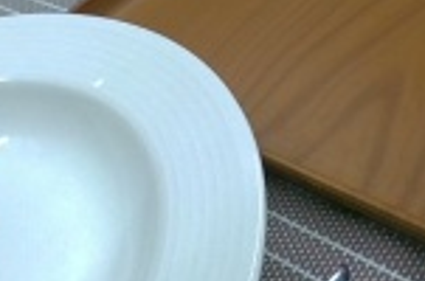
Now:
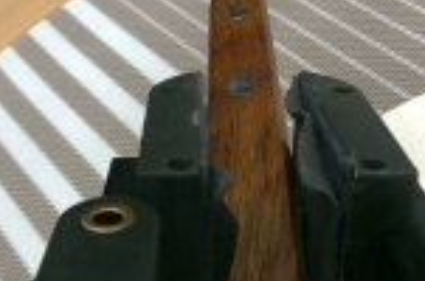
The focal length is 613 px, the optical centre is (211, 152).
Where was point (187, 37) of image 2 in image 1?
out of view
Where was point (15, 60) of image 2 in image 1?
out of view
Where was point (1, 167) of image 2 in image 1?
out of view
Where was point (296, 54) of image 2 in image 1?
out of view
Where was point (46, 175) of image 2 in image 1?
out of view
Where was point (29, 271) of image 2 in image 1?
out of view
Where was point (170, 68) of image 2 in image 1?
out of view
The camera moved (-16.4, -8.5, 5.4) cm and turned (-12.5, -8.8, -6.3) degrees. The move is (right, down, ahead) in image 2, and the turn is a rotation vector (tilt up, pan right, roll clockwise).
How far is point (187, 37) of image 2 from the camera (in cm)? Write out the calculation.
Match in image 1: out of view, so can't triangulate
Depth: about 28.4 cm
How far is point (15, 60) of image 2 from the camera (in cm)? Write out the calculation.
Match in image 1: out of view, so can't triangulate
Depth: about 30.8 cm
